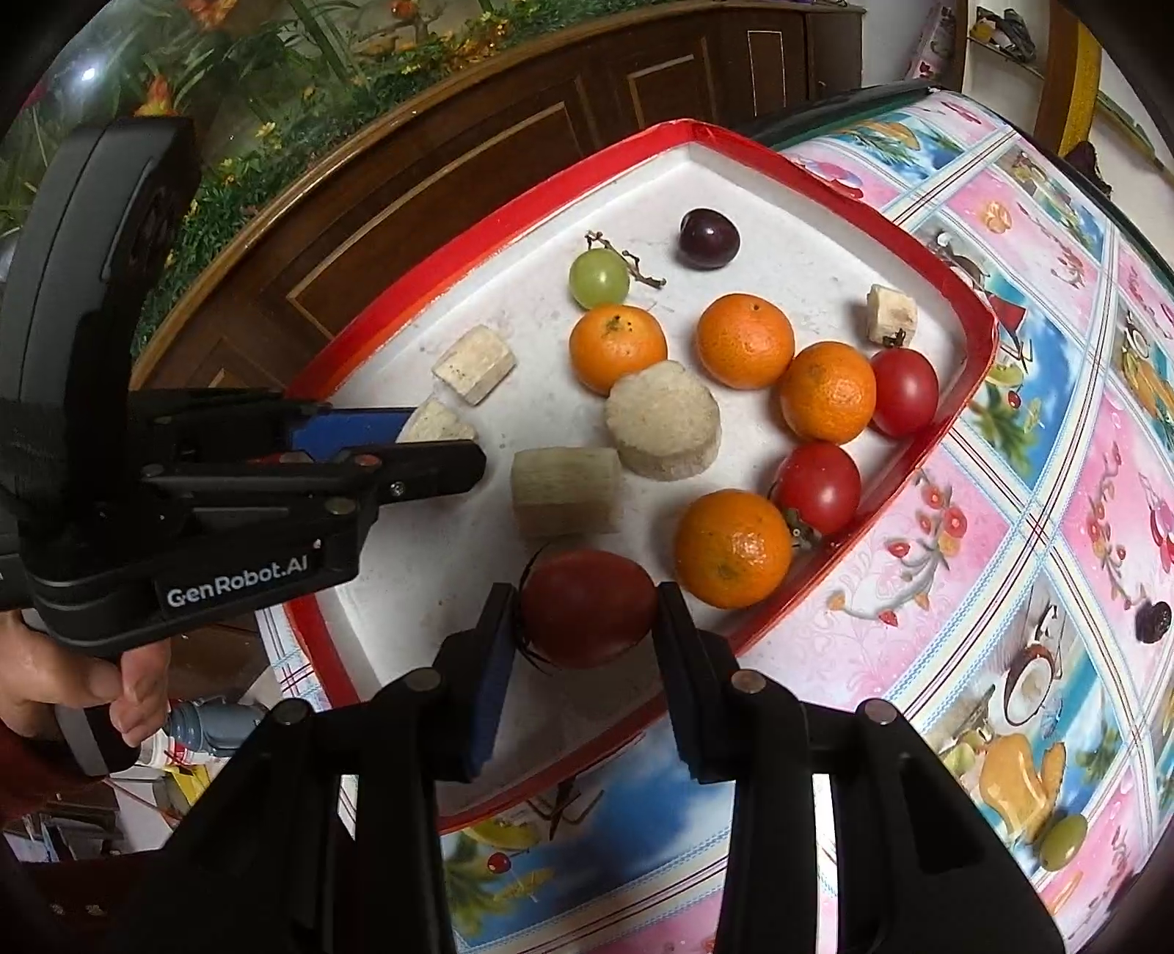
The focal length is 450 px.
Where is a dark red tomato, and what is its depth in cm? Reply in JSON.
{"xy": [588, 604], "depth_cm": 10.2}
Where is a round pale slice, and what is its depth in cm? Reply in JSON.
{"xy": [662, 415], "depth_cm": 13.3}
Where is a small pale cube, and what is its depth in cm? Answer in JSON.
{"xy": [478, 362], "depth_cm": 16.3}
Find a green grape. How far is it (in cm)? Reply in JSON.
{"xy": [601, 279], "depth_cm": 16.5}
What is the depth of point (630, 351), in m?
0.144
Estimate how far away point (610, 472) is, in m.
0.133
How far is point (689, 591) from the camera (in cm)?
12.3
